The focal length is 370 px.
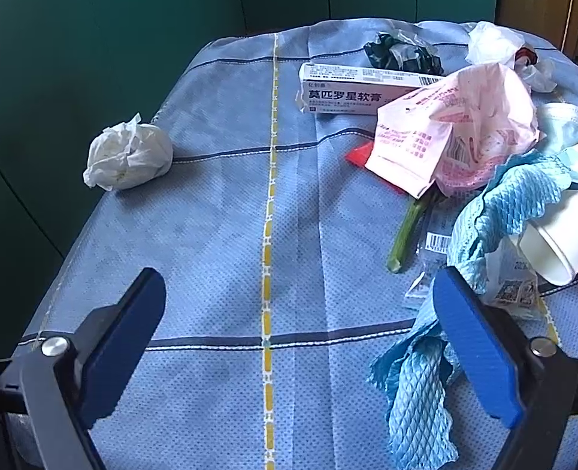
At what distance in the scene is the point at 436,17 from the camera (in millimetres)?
1415

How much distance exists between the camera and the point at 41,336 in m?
0.196

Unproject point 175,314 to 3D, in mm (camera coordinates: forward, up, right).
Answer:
(204, -47, -65)

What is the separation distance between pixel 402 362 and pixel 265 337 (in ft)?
0.235

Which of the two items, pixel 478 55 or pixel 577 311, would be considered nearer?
pixel 577 311

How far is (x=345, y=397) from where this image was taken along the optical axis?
16.6 centimetres

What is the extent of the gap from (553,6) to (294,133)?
129.5 centimetres

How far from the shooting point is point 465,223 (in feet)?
0.514

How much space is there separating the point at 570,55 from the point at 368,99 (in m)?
1.388

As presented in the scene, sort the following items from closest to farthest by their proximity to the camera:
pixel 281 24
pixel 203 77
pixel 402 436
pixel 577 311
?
pixel 402 436, pixel 577 311, pixel 203 77, pixel 281 24

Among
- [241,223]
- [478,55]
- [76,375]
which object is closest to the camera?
[76,375]

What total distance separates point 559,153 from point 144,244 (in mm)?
284

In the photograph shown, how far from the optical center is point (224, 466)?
5.88 inches

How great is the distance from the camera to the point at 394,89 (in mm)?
268

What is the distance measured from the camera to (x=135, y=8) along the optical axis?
2.300ft

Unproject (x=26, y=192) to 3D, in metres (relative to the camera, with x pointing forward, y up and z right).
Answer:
(0.484, 0.049, -0.426)

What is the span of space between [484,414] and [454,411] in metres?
0.016

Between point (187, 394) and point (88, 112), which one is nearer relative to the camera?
point (187, 394)

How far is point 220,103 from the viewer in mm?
349

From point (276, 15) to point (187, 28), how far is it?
0.711 metres

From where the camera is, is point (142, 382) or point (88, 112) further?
point (88, 112)

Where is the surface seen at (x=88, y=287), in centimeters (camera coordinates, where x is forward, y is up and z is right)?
(22.0, -4.0, -13.3)

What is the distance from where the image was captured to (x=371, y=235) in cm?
22.6
